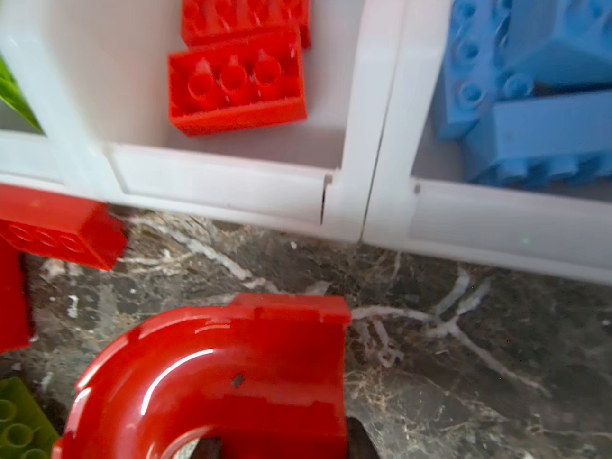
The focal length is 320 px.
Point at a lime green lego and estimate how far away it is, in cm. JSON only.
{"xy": [0, 436], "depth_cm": 16.4}
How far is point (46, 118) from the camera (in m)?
0.123
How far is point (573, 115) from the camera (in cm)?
10.9
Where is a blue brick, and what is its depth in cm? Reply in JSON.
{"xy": [581, 137], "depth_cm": 10.9}
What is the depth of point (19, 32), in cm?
10.4
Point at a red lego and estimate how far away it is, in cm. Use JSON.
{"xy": [57, 226], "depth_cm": 14.9}
